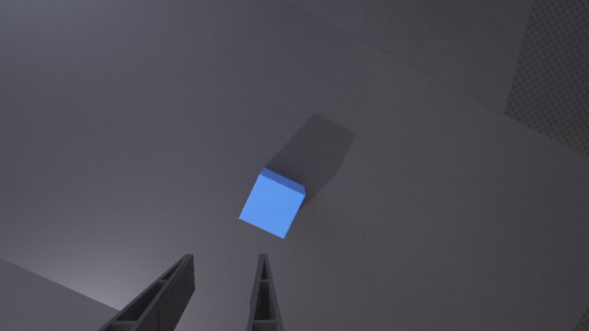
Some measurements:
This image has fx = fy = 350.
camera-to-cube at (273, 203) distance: 0.272 m
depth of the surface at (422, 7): 0.293 m
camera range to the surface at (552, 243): 0.319 m
